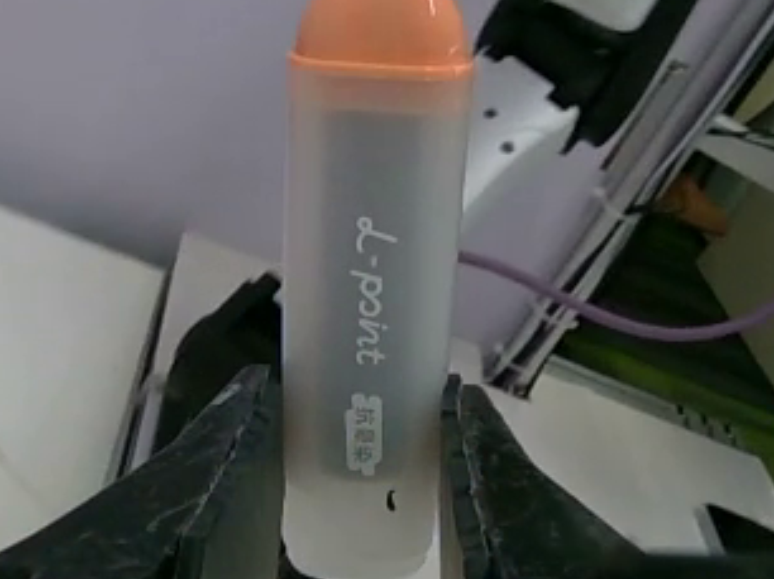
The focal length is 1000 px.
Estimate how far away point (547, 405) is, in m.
0.864
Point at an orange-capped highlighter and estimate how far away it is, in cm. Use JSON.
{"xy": [383, 69], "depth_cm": 11.7}
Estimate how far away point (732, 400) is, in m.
3.163
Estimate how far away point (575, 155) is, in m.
0.776
